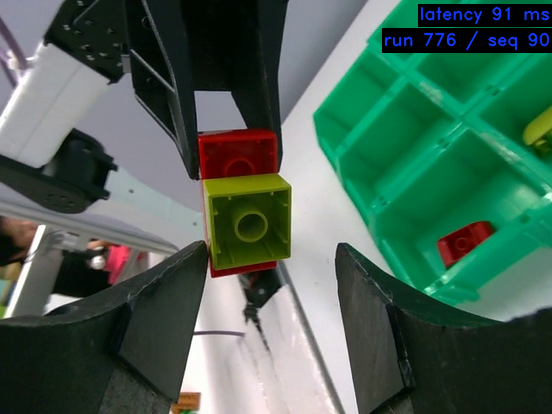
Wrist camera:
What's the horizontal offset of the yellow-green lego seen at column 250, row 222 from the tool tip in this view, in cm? left: 0.8
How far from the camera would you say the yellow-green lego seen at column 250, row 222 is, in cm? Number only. 13.5
